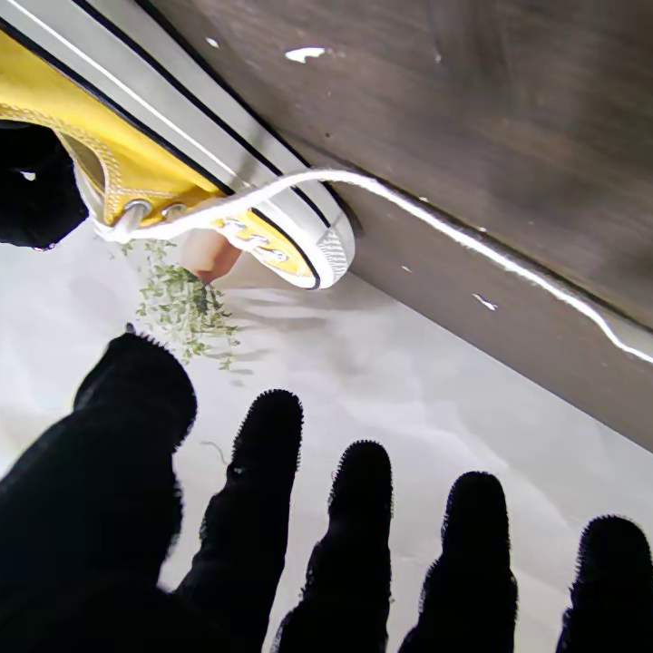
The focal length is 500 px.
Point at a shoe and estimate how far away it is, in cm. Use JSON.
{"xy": [78, 66], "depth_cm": 15.5}
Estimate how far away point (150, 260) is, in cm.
67.9
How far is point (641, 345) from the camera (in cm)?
17.0
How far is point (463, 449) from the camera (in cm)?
53.1
